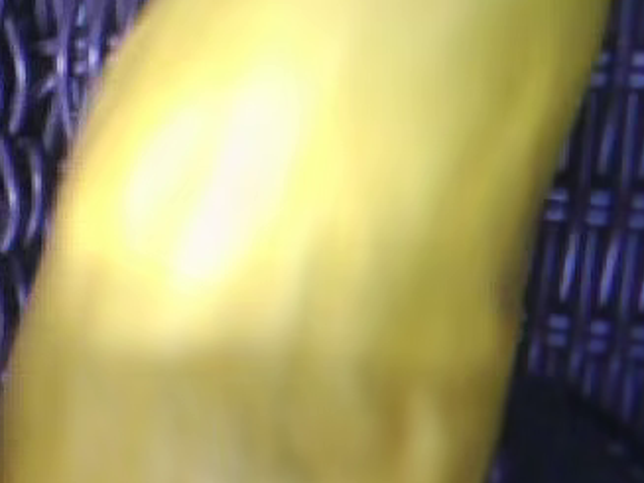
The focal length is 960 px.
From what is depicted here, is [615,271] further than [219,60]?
Yes

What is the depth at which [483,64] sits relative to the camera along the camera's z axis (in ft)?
0.351

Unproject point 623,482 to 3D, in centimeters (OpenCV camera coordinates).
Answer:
(2.8, 2.2, 9.6)

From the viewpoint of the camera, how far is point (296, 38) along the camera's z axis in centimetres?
10.3

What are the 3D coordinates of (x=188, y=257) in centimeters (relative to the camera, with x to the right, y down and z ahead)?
(-1.4, 0.2, 10.4)

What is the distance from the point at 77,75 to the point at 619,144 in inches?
3.65

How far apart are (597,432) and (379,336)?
0.024m

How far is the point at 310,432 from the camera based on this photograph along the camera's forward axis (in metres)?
0.106

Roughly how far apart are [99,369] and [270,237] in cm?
2.5

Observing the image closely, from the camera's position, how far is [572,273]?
0.165 meters

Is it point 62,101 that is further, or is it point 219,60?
point 62,101

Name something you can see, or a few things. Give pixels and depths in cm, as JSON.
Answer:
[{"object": "mango", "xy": [292, 278], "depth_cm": 10.4}]

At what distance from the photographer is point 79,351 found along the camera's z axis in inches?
4.26

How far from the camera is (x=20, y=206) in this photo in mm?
176

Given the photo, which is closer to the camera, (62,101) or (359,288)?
(359,288)

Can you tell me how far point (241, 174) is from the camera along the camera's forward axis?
0.338ft

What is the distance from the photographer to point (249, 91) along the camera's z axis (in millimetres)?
103

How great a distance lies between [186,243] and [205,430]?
0.020m
